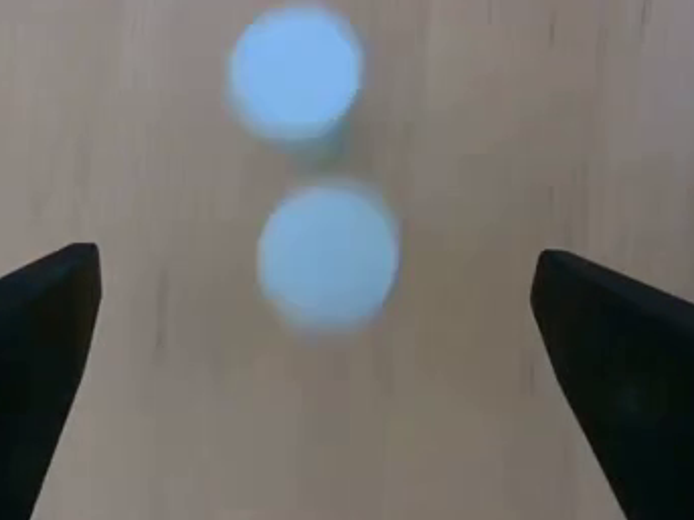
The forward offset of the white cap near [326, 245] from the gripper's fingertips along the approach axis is 1.5 cm.
